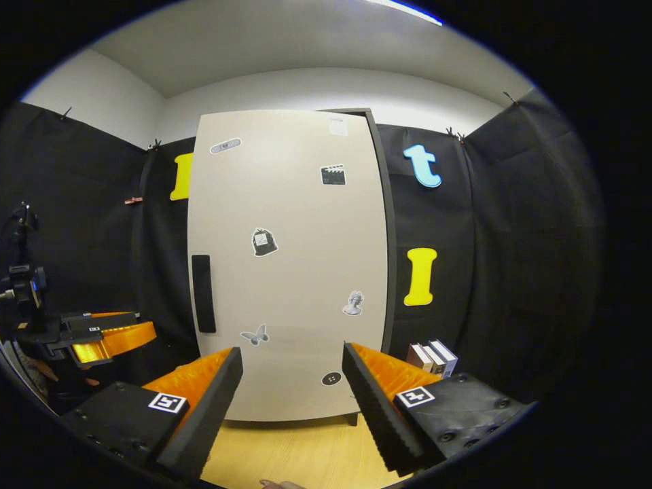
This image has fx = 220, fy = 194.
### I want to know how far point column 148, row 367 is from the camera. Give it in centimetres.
67.5

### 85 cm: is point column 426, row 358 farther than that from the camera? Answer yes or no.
No.

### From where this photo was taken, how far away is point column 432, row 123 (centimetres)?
105.3

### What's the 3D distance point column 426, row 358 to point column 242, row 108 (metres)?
1.610

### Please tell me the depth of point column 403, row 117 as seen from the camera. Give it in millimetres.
1061

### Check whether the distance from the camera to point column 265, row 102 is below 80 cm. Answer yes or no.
No.

